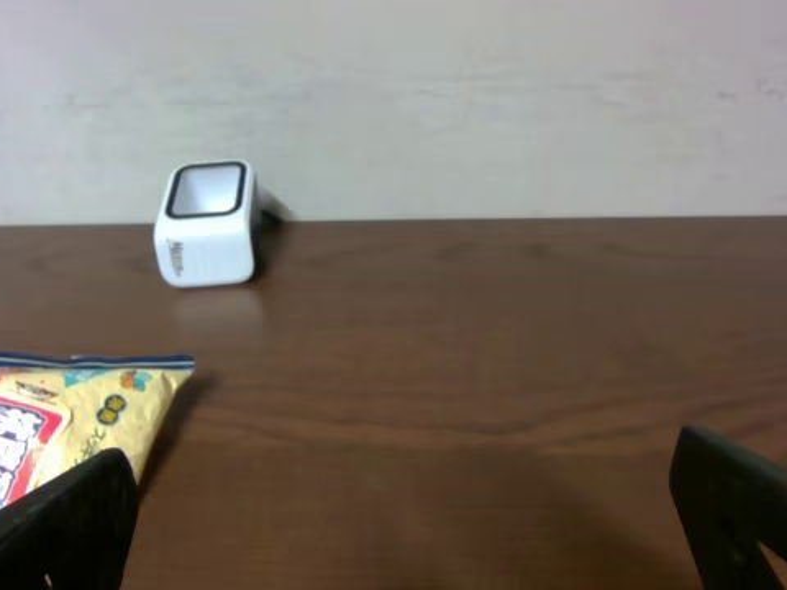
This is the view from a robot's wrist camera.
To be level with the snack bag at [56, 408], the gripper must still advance 0.18 m.
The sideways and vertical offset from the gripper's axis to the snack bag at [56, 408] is 0.20 m to the left and 0.12 m down.
